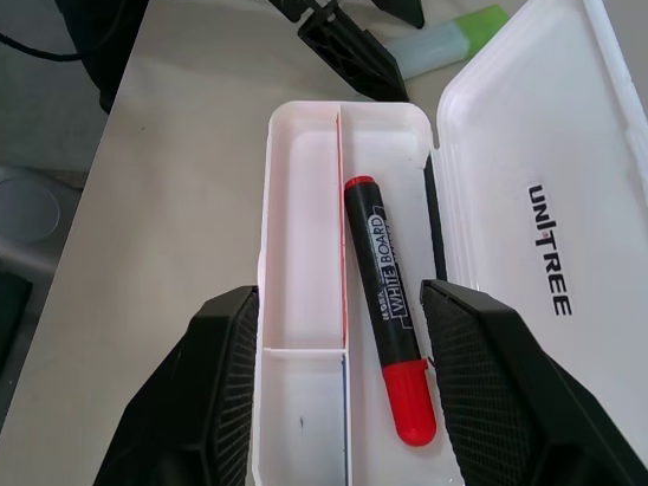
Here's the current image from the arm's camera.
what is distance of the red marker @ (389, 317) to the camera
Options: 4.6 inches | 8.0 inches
8.0 inches
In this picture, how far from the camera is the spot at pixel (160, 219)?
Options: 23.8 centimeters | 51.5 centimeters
23.8 centimeters
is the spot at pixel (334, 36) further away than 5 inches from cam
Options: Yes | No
Yes
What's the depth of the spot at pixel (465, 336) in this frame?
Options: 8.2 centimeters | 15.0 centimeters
8.2 centimeters
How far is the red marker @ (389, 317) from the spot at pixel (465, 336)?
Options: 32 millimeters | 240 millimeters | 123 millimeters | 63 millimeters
123 millimeters
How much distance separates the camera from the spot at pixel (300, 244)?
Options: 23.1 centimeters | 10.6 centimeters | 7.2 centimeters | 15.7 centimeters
23.1 centimeters
